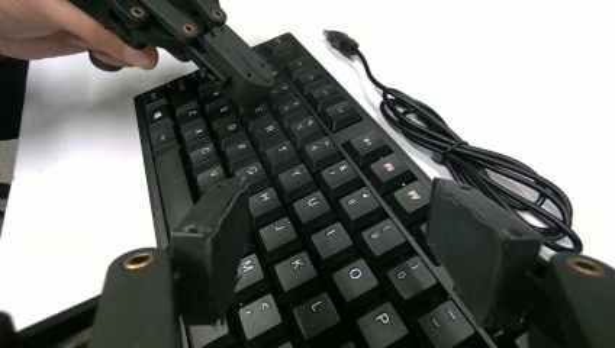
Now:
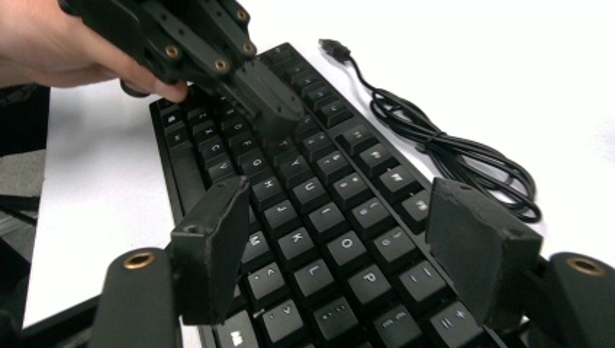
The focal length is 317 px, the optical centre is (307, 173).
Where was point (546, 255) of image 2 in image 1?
hidden
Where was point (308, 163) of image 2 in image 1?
[310, 173]
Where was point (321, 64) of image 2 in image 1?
[326, 59]
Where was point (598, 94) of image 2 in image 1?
out of view
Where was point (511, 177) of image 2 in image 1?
[542, 197]
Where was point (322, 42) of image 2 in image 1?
[327, 34]
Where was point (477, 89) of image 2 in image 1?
[500, 92]
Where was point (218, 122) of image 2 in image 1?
[209, 121]
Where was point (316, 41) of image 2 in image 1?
[321, 32]
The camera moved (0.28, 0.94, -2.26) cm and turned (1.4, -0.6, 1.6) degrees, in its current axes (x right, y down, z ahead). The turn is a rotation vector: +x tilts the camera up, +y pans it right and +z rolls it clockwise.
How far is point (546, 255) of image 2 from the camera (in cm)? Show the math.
In image 1: hidden, so can't triangulate
Depth by eye ≈ 14.5 cm
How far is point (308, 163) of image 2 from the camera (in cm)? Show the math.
In image 1: (310, 173)
Lens distortion: small
Without the rotation = (310, 173) rotated by (-1.4, 0.6, -1.6) degrees = (313, 181)
Parallax in y = 181 - 163 = 18 px
Pixels from centre = 181 - 173 = 8 px
Depth = (focal length · move down - pixels from centre · move ahead) / parallax = (317 · 0.94 - 8 · (-2.26)) / 18 = (297.98 - (-18.08)) / 18 = 316.06 / 18 = 17.6 cm
